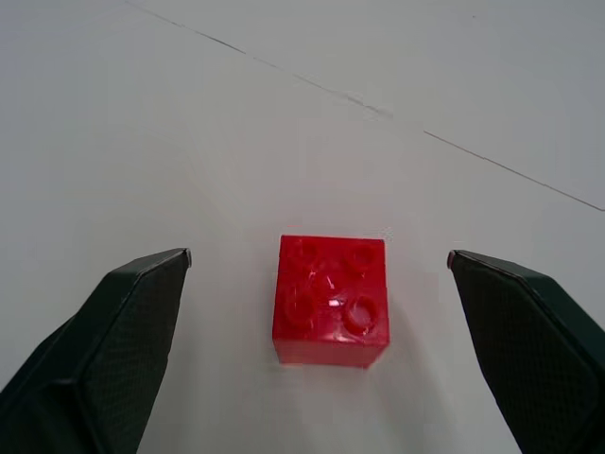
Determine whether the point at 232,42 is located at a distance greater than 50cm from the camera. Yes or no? No
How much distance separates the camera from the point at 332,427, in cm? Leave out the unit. 11.7
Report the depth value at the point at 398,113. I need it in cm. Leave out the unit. 18.7
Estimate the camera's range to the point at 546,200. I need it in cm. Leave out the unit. 16.0
